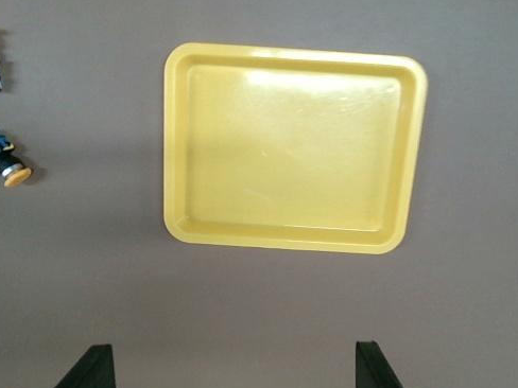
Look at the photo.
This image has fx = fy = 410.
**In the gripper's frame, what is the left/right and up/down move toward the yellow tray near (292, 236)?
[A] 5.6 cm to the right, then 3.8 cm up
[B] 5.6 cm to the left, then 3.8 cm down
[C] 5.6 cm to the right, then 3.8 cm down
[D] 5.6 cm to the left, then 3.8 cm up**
[C] 5.6 cm to the right, then 3.8 cm down

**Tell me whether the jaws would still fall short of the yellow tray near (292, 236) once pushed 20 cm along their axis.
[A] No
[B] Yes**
[B] Yes

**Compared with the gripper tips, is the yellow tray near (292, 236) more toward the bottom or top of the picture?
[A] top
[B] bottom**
[A] top

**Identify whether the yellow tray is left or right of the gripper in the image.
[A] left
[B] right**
[B] right

